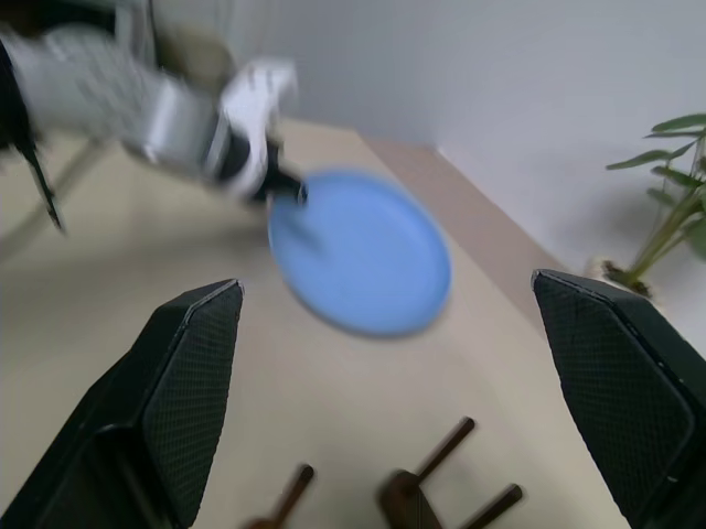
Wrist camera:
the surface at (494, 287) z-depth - 54.9 cm
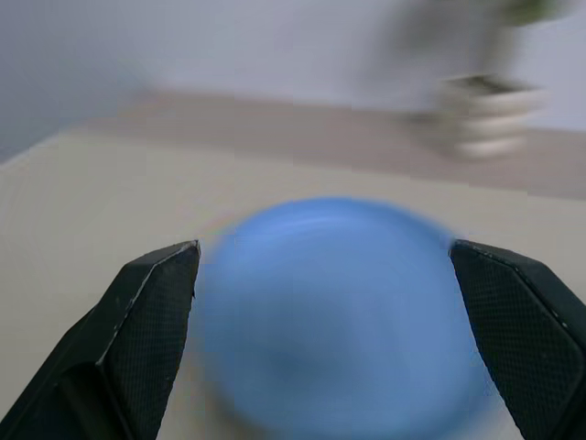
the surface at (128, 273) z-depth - 7.4 cm
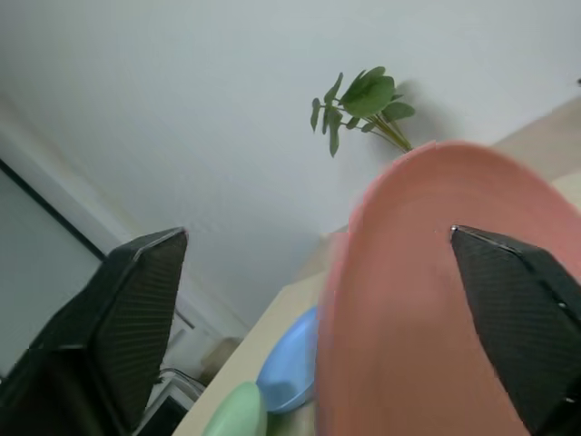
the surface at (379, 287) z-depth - 8.8 cm
